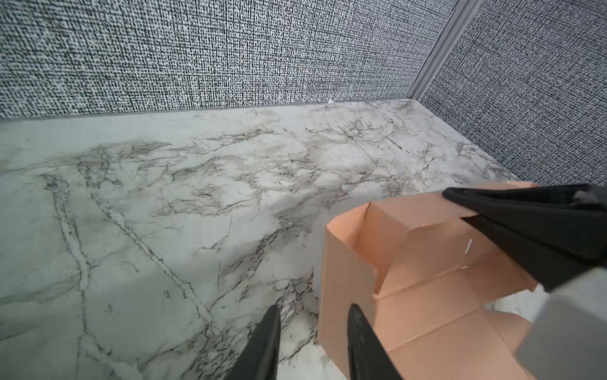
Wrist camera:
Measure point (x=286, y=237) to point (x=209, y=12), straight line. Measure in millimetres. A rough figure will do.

~305mm.

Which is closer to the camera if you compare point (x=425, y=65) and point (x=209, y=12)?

Point (x=209, y=12).

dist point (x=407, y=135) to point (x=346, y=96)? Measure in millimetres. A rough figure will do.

~180mm.

